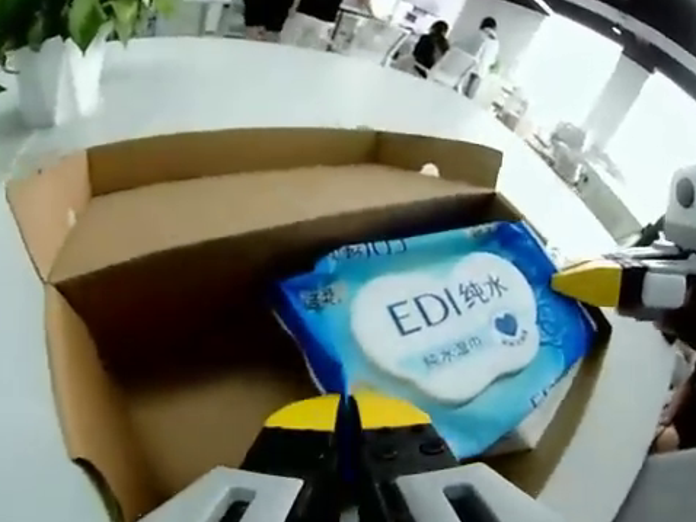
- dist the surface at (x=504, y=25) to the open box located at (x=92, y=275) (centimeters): 667.7
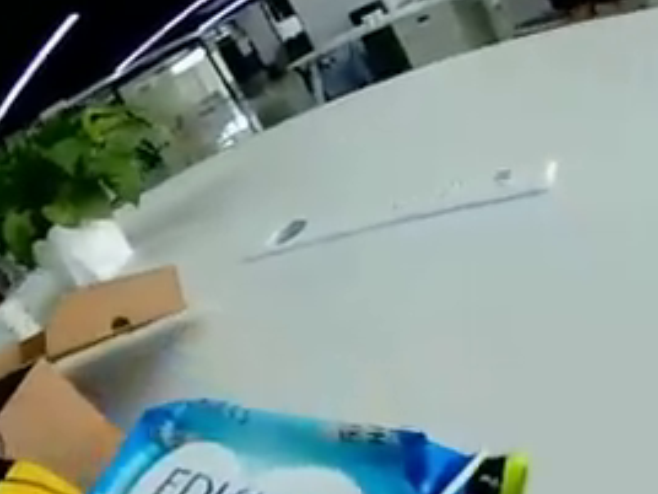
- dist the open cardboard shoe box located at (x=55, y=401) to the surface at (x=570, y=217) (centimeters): 34.2
